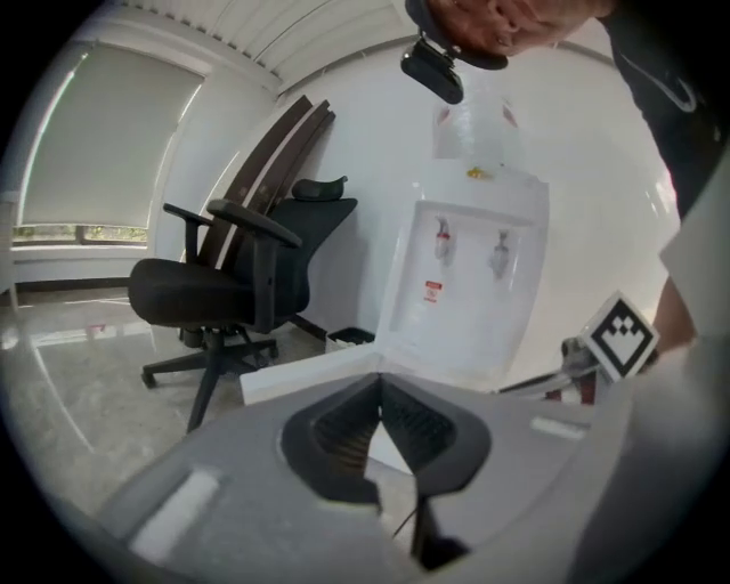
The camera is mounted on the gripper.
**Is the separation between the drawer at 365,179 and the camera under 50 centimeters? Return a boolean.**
I can't spot any drawer.

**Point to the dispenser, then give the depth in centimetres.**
468,286, 31 centimeters

